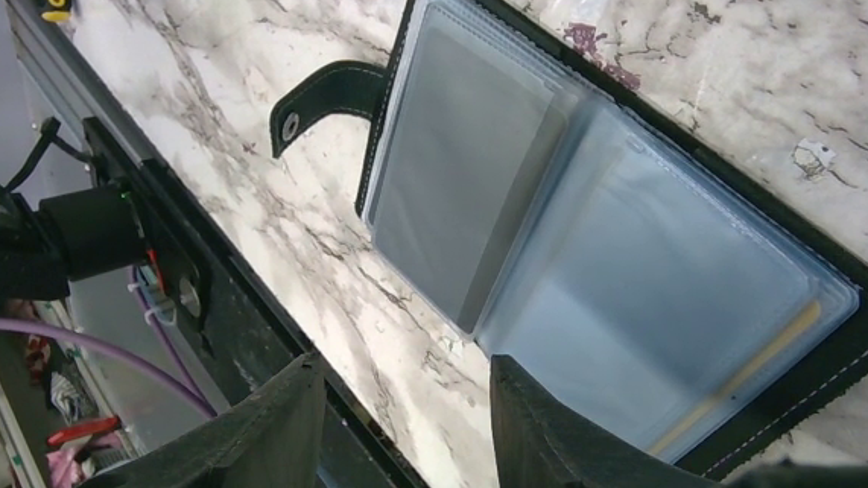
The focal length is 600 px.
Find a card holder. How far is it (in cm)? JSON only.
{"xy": [581, 237], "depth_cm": 15.9}
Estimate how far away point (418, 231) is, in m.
0.21
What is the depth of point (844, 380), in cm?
12.8
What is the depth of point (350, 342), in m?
0.29
